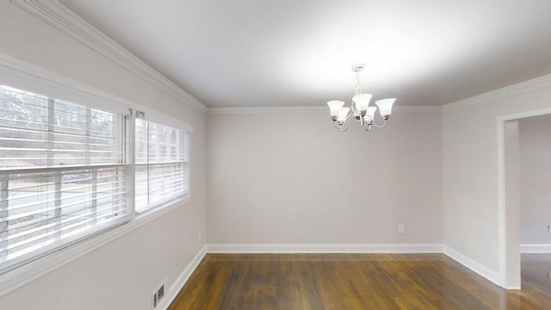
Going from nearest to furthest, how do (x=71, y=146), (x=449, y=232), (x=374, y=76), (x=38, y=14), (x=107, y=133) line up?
(x=38, y=14), (x=71, y=146), (x=107, y=133), (x=374, y=76), (x=449, y=232)

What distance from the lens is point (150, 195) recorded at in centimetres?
246

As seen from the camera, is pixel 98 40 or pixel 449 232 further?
pixel 449 232

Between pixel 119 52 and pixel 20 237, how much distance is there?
51.4 inches

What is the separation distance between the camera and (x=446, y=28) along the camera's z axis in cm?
157

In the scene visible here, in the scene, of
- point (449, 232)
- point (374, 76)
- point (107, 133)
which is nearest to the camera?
point (107, 133)

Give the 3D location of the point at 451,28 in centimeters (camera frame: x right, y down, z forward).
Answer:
(110, -79, 157)

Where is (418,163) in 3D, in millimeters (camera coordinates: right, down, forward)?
(2354, 134, 4148)

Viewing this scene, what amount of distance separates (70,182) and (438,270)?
426cm

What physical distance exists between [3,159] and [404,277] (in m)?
3.96

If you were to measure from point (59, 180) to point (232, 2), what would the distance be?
135 cm

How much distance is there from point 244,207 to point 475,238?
3367 mm

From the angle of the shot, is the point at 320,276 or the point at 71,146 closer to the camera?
the point at 71,146

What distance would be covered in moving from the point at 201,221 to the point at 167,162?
1.49m

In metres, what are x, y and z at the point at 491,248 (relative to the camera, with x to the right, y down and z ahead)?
(2.76, 1.20, 3.23)

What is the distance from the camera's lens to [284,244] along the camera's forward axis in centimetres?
416

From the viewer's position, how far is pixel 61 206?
1416 millimetres

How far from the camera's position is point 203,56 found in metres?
2.03

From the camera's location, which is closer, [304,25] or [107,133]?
[304,25]

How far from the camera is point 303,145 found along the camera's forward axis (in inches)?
164

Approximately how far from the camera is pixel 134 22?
1509mm

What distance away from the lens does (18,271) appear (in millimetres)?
1128

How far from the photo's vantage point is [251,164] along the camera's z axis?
4184 mm
